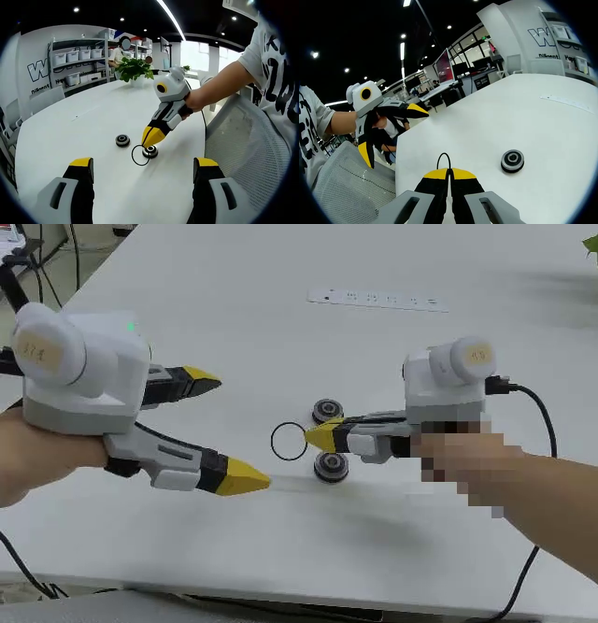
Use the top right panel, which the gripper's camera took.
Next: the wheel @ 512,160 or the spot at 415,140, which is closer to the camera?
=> The wheel @ 512,160 is in front.
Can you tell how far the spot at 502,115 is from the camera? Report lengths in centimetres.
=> Looks like 28.7 cm.
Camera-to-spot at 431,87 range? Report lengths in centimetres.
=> Close to 442.9 cm.
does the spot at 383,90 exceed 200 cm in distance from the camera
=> yes
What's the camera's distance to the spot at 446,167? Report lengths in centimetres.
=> The camera is 20.1 cm from the spot at 446,167.
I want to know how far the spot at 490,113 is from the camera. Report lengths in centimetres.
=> 32.9 cm.
